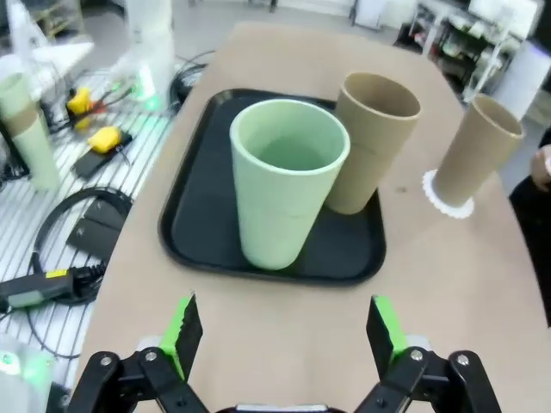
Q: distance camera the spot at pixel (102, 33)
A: The spot at pixel (102, 33) sits about 264.0 cm away.
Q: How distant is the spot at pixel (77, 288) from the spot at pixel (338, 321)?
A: Estimated: 38.3 cm.
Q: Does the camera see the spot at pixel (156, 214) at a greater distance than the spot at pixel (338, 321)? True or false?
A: true
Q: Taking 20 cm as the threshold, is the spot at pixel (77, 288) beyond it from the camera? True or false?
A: true
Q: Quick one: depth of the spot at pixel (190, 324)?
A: It's about 12.6 cm away.
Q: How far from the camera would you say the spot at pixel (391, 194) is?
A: Maybe 42.0 cm.
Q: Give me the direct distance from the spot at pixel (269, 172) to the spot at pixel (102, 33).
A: Roughly 366.3 cm.
